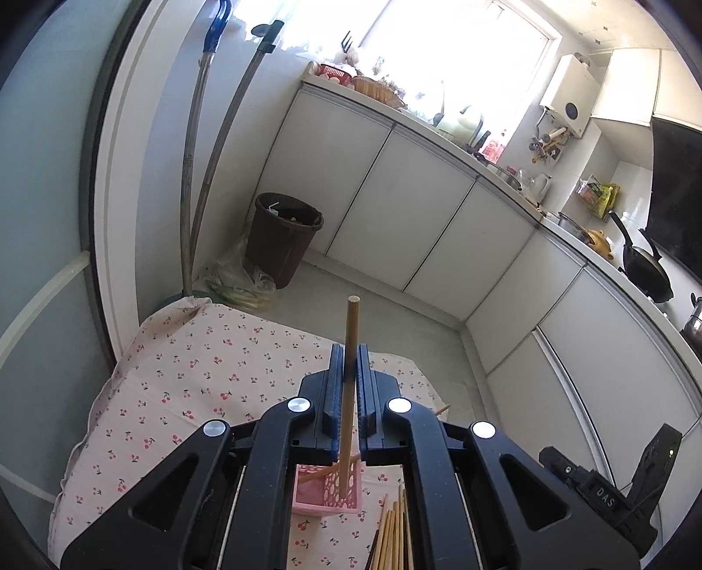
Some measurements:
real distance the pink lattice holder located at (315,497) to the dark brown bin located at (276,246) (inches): 30
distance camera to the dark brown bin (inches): 35
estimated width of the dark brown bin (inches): 8
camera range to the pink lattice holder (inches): 11
